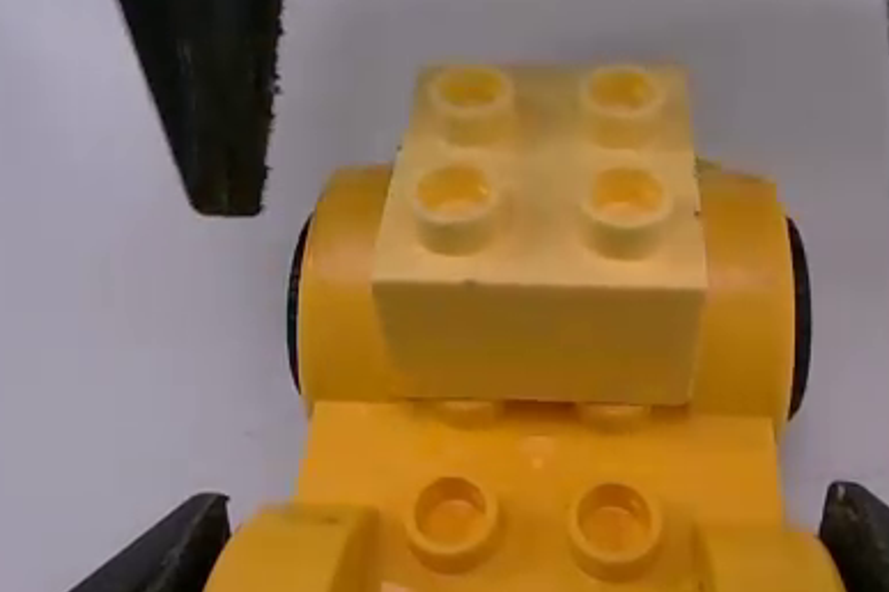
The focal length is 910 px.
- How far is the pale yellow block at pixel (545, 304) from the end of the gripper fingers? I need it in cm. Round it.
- Around 3 centimeters, I'd say.
